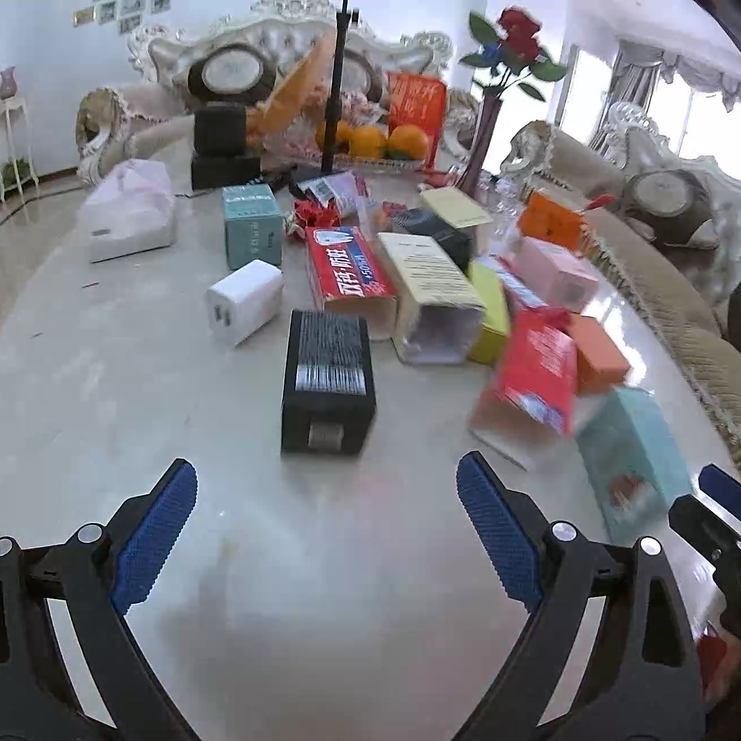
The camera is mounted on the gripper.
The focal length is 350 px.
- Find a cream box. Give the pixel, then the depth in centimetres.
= (x=432, y=285), 20.1 cm
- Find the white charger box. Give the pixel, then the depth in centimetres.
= (x=244, y=302), 19.5 cm
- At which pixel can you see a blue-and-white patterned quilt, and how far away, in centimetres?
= Can't see any blue-and-white patterned quilt.
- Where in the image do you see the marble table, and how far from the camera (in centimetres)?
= (x=98, y=399), 17.3 cm
